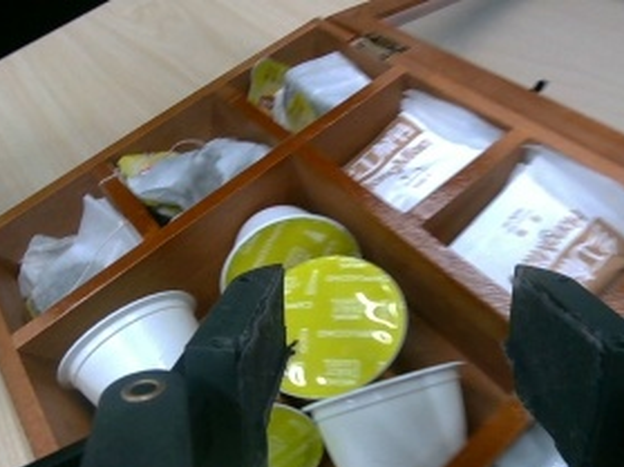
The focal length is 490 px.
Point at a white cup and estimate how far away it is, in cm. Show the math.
Location: (392, 425)
Endpoints: (334, 461), (463, 418)
Span in pixels = √((463 − 334)² + (461 − 418)²) = 136 px
True span ≈ 3.8 cm
Distance from the camera = focal length × true span ÷ span in pixels = 490 × 3.8 ÷ 136 = 13.7 cm
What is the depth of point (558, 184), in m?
0.170
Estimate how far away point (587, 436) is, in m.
0.070
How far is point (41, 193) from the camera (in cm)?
20.3
